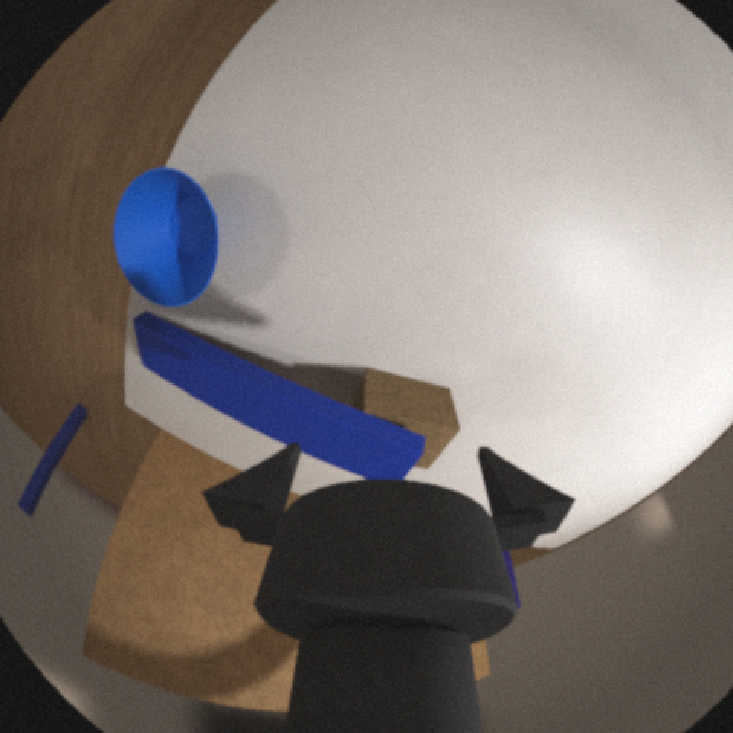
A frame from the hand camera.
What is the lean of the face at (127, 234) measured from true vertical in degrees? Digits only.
30
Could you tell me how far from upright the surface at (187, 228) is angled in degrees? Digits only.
90
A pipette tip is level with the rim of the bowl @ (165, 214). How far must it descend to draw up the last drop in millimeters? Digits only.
35
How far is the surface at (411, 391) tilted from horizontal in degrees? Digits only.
90
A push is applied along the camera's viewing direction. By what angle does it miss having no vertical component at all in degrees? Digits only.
52
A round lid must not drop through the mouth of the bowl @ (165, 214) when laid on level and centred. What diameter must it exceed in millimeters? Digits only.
82
